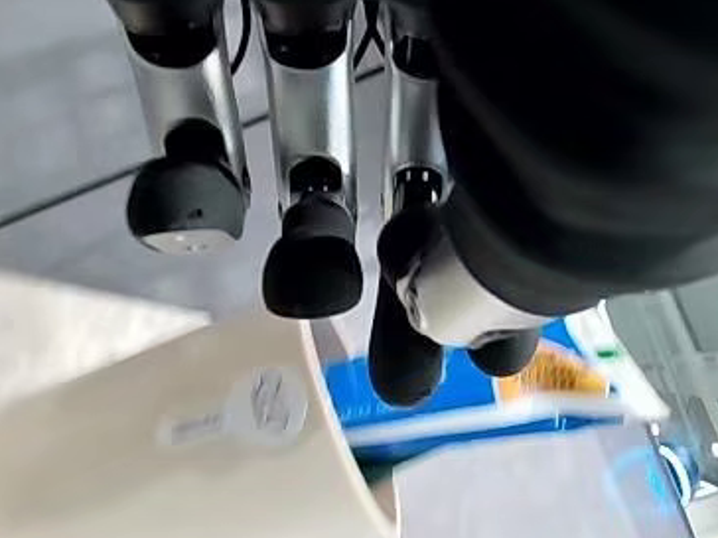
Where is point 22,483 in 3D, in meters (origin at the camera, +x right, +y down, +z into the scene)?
(-0.100, 0.065, 0.184)

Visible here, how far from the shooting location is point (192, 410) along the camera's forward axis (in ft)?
0.615

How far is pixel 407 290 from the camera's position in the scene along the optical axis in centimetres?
10.3

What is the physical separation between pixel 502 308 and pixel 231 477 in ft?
0.419

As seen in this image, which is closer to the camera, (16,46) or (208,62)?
(208,62)

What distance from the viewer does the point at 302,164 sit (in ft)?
0.497

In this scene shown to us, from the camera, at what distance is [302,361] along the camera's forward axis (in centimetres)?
18.8

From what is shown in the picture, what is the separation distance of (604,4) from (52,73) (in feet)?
2.350

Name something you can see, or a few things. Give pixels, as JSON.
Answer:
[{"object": "cup", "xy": [139, 505]}]

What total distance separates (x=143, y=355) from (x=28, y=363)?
62mm

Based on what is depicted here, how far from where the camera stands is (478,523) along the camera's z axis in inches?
20.95

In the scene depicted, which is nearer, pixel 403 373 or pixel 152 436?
pixel 403 373

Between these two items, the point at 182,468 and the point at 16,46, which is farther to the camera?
the point at 16,46

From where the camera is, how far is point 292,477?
7.06 inches

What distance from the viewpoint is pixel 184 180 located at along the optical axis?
0.426 feet

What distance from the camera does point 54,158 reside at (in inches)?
25.30

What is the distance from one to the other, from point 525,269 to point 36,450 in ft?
0.583

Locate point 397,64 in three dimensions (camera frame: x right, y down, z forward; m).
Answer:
(0.008, -0.039, 0.122)
